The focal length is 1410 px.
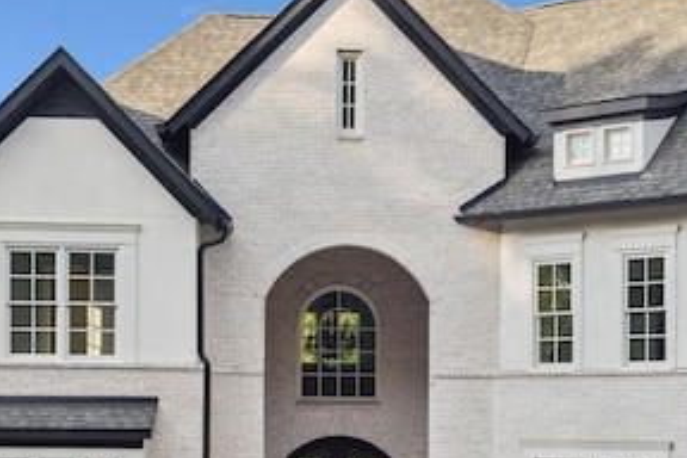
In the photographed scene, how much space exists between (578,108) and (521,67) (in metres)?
4.07

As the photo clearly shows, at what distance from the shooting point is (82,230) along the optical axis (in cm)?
2050

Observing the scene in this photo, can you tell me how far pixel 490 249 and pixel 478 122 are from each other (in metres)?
1.97

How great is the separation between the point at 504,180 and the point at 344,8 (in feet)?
11.9

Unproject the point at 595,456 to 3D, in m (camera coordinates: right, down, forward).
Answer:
(3.61, 3.27, 20.07)

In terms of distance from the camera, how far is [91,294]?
20618mm

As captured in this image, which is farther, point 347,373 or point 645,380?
point 347,373

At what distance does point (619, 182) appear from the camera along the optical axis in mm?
20273

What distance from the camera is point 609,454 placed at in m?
19.9

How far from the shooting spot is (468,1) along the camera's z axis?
88.4ft

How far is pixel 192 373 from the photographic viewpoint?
20.5 metres

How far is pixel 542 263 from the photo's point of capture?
832 inches

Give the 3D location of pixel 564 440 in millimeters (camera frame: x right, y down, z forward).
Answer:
(3213, 3073, 20409)

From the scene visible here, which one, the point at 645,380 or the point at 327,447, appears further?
the point at 327,447

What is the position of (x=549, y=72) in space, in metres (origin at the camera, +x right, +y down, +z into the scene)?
(3.56, -2.70, 24.31)

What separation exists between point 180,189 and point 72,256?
1860 mm

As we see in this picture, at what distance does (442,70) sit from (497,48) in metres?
3.92

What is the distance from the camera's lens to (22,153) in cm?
2061

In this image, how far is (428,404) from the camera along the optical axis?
23.1 m

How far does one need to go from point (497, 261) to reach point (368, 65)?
11.8 feet
